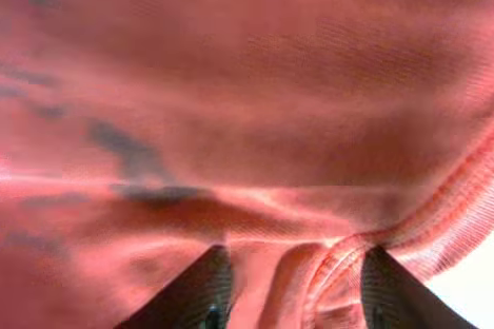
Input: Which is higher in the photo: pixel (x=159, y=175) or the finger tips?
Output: In the photo, pixel (x=159, y=175) appears higher than the finger tips.
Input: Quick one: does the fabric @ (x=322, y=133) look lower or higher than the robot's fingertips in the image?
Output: The fabric @ (x=322, y=133) is higher in the image.
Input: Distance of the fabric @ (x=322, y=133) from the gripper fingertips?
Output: I'd put it at 37 millimeters.
